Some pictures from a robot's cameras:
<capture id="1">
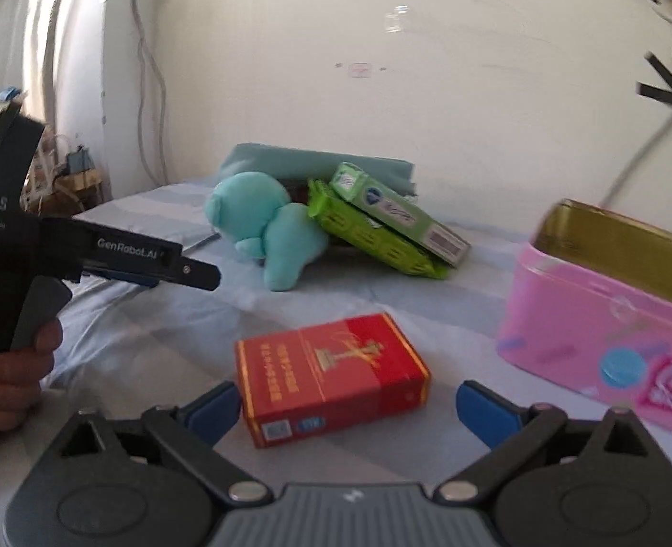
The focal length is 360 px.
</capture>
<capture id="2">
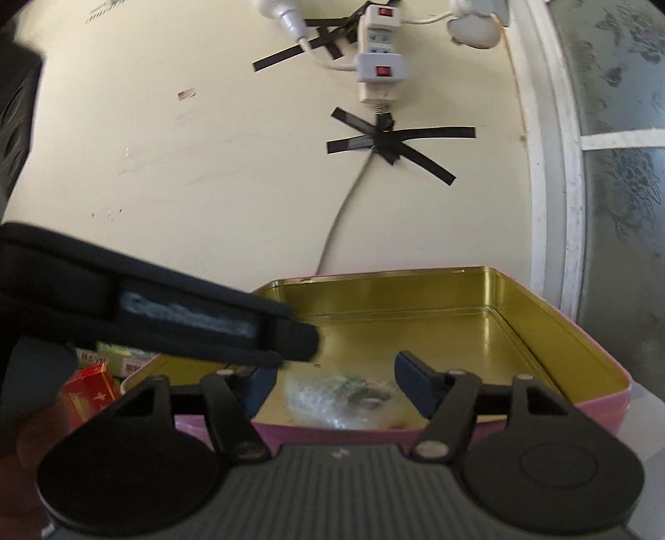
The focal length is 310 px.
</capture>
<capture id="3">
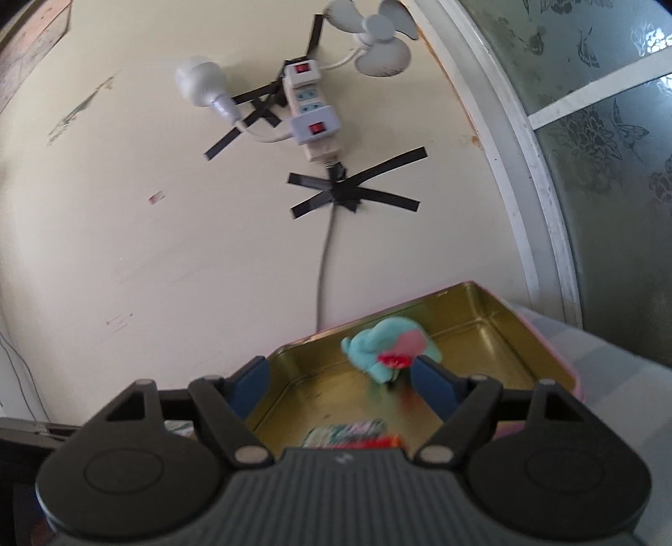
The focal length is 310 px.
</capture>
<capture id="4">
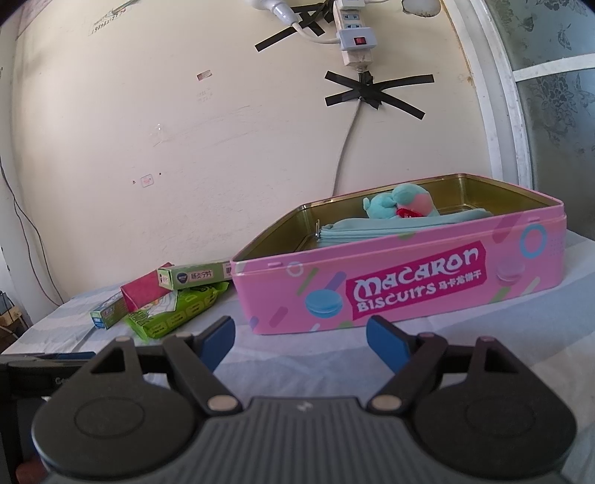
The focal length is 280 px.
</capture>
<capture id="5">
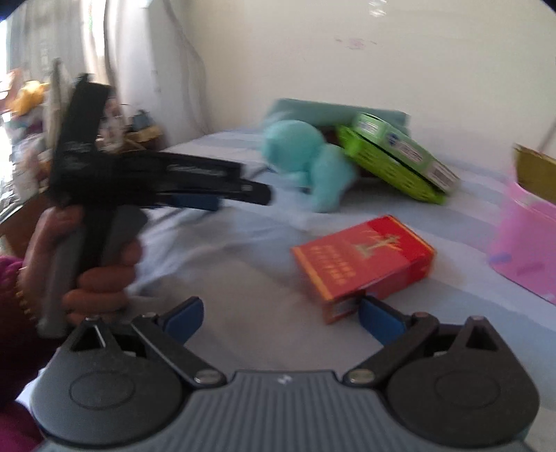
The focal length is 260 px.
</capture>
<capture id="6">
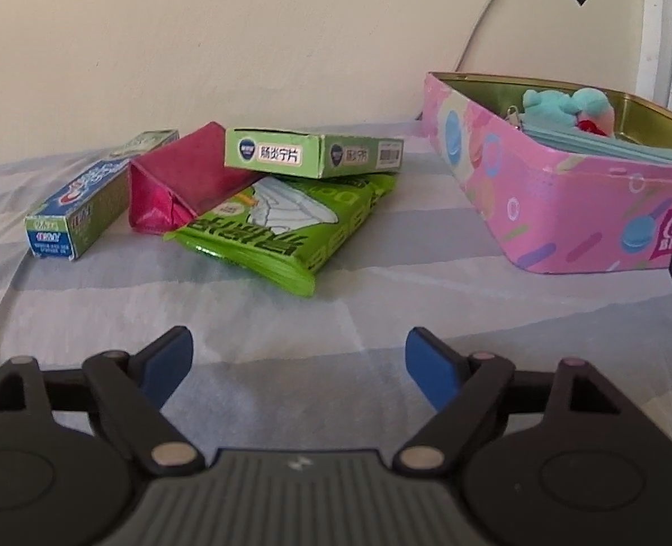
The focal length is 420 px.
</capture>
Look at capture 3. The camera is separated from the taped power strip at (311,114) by 38.5 centimetres.
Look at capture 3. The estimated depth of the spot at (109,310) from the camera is 50.1 centimetres.
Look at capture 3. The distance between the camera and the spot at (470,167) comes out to 45.5 centimetres.
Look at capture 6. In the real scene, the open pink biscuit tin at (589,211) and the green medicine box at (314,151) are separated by 14.8 centimetres, point to point.
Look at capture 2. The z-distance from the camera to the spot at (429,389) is 9.8 centimetres.
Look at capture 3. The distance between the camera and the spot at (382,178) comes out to 46.1 centimetres.
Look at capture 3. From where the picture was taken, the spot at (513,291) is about 49.1 centimetres away.
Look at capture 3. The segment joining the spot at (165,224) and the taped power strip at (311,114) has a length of 30.9 centimetres.
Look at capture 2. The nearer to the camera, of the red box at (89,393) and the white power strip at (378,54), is the red box.
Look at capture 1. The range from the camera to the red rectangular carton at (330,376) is 15.2 centimetres.
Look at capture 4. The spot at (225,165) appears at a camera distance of 50.6 centimetres.
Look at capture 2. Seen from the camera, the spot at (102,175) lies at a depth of 40.3 centimetres.
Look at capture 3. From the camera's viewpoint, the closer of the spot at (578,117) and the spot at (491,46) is the spot at (578,117).
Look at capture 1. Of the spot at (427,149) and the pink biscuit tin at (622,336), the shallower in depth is the pink biscuit tin at (622,336).
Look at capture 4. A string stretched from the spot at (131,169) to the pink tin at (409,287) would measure 59.8 centimetres.
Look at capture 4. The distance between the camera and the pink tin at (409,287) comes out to 19.3 centimetres.
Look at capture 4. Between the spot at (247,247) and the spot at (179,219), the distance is 35.2 centimetres.
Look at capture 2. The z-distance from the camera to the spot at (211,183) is 42.0 centimetres.
